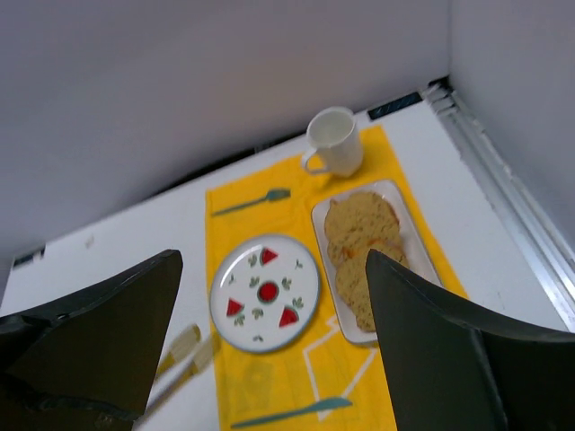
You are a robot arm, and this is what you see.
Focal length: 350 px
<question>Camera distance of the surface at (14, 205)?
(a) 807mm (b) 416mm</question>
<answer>a</answer>
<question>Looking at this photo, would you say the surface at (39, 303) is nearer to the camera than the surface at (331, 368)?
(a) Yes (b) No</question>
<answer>b</answer>
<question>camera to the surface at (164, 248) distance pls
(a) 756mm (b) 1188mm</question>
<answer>a</answer>
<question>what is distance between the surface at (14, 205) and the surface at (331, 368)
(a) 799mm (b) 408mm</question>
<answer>a</answer>
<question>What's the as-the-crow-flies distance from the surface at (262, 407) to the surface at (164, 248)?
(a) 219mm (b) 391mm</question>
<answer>b</answer>
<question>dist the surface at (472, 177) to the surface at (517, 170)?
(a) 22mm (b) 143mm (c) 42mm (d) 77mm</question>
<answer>d</answer>
